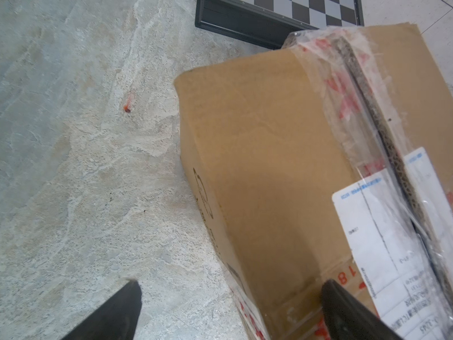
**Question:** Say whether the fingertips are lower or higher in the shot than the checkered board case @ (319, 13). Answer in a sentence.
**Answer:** The fingertips are lower in the shot.

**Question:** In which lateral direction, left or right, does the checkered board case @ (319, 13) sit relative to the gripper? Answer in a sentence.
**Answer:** The checkered board case @ (319, 13) is positioned to the gripper's right.

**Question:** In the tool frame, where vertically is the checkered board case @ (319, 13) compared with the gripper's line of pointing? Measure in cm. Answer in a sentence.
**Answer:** Aligning the fingers with the checkered board case @ (319, 13), as seen in the wrist camera, takes a vertical move of 16.5 cm up.

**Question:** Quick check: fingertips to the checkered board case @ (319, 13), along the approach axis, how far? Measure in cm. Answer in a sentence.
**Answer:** Only counting the approach direction, the checkered board case @ (319, 13) is forward of the fingertip plane by 27.3 cm.

